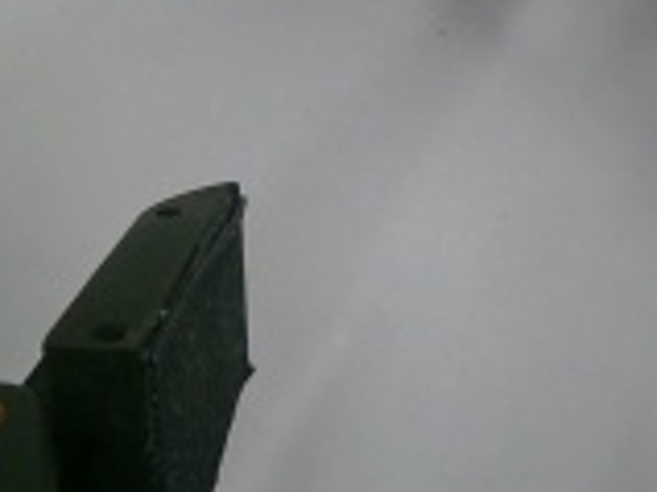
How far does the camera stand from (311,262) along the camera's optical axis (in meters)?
0.19

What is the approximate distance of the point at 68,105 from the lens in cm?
19.6

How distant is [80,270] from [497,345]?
8.6 centimetres

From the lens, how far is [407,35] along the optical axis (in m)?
0.22

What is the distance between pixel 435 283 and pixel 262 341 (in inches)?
1.58

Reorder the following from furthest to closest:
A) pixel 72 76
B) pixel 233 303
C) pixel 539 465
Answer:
pixel 72 76, pixel 539 465, pixel 233 303

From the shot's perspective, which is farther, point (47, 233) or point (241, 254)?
point (47, 233)

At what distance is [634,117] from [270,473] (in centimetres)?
13.1

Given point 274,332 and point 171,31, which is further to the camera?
point 171,31

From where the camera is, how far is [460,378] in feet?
0.60

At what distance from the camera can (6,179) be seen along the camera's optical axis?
0.18m

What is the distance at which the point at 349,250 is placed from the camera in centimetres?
19.2

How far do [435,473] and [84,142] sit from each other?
3.91 inches

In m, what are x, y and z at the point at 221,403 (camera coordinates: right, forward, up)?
(-0.011, 0.096, -0.017)

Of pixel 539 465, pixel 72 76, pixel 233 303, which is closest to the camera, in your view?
pixel 233 303

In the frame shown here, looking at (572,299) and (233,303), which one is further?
(572,299)

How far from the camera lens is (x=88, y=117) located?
195 millimetres

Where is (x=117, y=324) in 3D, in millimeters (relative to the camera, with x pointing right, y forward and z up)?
(-18, 77, -7)

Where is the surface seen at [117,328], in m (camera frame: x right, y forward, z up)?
(-0.018, 0.077, -0.007)

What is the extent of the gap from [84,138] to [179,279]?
4.59 inches

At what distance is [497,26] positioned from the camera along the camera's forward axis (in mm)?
232

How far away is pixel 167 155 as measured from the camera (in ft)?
0.64

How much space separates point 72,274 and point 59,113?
3.8cm
